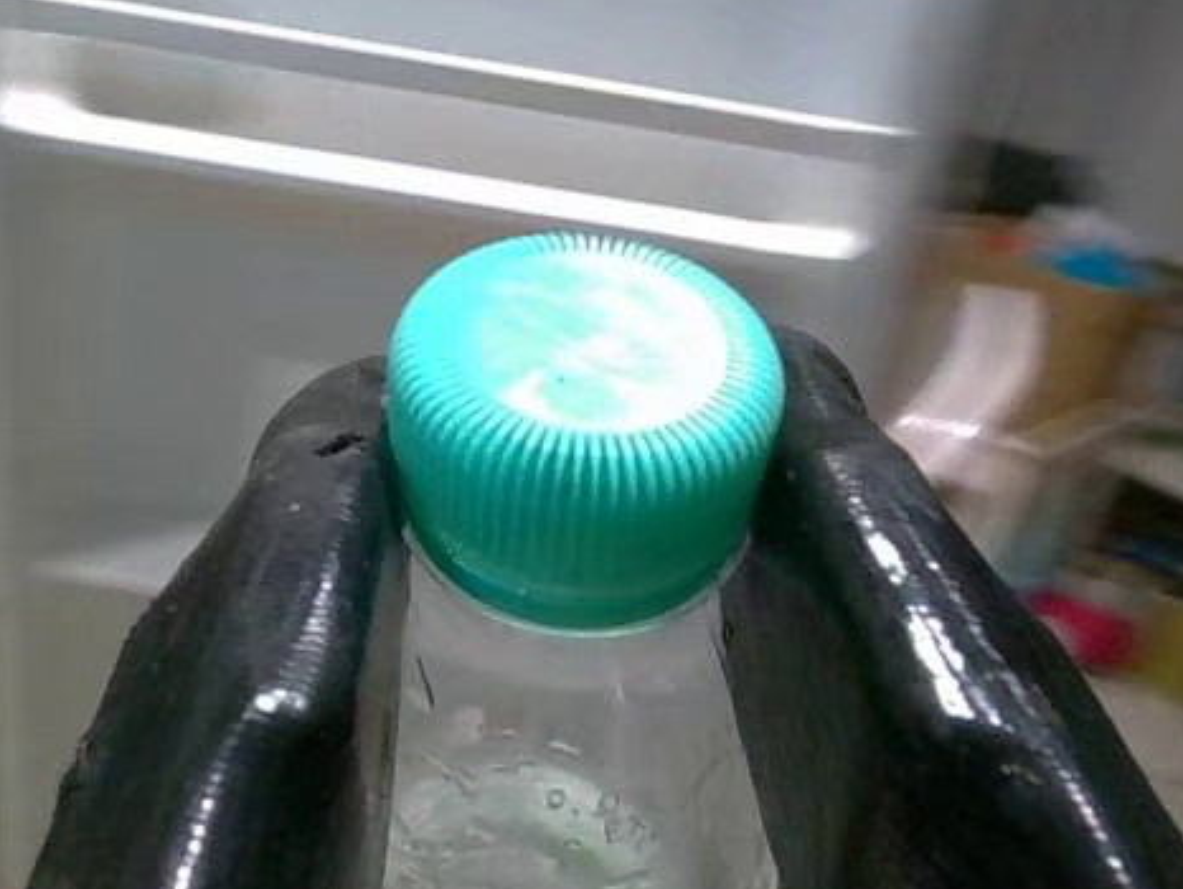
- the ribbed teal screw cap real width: 28 millimeters
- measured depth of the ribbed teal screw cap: 73 millimeters
